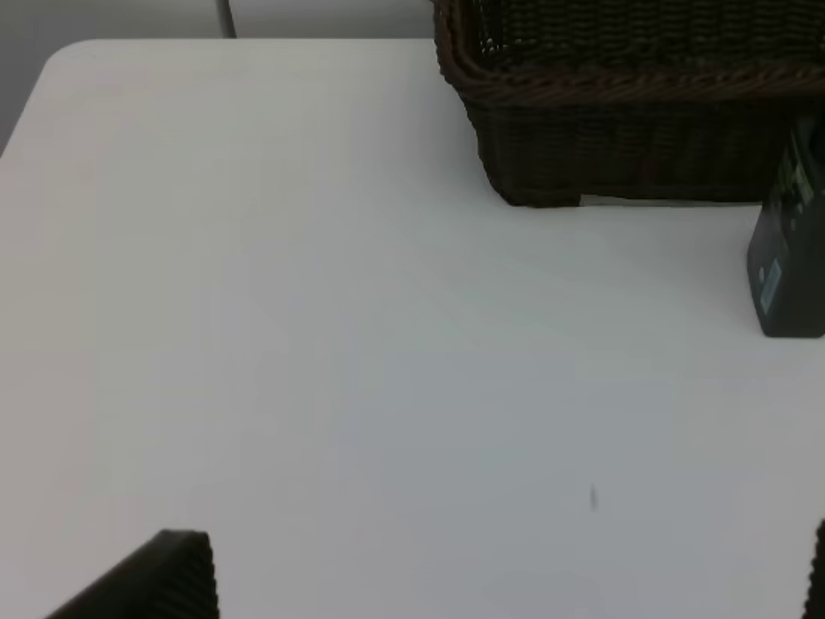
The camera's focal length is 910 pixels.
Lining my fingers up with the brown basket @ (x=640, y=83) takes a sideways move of 7.5 centimeters to the right.
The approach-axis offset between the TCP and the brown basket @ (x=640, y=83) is 36.5 centimeters.
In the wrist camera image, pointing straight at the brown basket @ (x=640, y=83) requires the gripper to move up.
